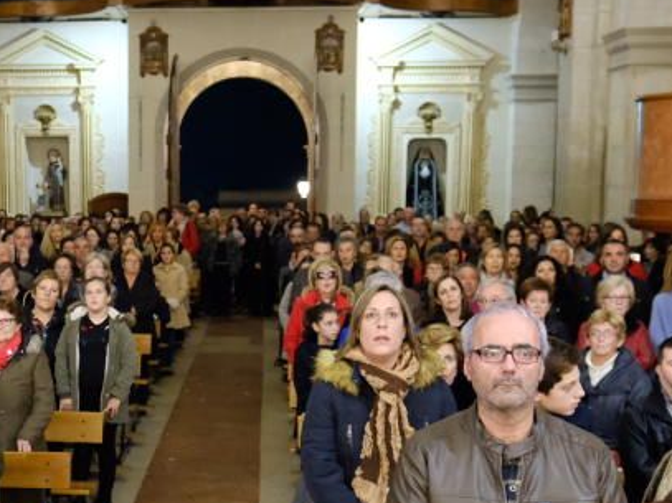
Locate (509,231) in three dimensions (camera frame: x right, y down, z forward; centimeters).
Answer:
(179, -20, 1245)

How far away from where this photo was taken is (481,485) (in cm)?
289

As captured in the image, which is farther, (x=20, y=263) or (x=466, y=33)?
(x=466, y=33)

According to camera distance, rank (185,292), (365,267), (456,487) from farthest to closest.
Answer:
(185,292) → (365,267) → (456,487)

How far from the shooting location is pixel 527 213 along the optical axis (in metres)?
15.9

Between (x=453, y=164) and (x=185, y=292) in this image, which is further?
(x=453, y=164)

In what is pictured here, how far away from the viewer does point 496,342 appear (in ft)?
9.40

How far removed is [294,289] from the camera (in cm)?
926

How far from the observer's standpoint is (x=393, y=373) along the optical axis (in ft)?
12.7

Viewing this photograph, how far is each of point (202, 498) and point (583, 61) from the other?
9.73 m

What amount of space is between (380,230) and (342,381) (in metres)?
10.3

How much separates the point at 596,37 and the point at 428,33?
728 cm

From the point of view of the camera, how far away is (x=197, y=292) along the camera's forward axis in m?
15.9

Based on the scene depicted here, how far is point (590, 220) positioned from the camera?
1561cm

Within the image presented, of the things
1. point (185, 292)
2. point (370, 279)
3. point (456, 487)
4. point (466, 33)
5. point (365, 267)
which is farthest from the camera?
point (466, 33)

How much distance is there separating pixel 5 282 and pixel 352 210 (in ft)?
46.6

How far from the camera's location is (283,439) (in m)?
9.49

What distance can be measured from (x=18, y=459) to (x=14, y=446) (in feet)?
0.80

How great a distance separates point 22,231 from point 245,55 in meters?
10.8

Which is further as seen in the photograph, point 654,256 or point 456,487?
point 654,256

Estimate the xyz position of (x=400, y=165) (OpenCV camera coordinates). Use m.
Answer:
(1.21, -1.66, 22.81)

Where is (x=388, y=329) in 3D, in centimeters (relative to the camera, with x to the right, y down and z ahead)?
(17, 26, 384)

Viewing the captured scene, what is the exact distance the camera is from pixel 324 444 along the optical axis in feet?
12.7
